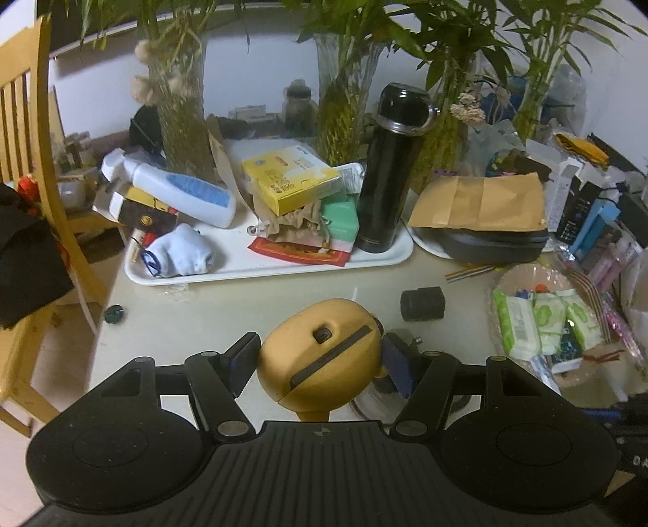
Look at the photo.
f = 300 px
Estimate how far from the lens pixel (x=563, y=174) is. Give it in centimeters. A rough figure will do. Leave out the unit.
44
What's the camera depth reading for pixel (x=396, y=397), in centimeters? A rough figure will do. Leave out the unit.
28
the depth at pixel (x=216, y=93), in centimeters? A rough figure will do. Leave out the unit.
81
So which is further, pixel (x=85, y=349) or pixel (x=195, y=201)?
pixel (x=85, y=349)
